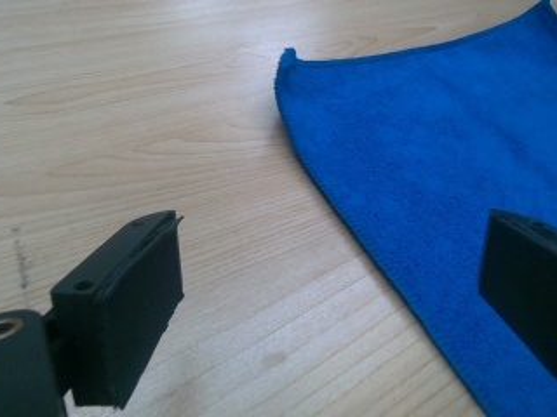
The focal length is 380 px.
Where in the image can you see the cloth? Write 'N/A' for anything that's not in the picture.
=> column 477, row 148
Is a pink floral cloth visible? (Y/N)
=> N
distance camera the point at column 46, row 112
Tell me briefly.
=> 0.200 meters or so.
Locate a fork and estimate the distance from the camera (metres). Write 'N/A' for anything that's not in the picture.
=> N/A
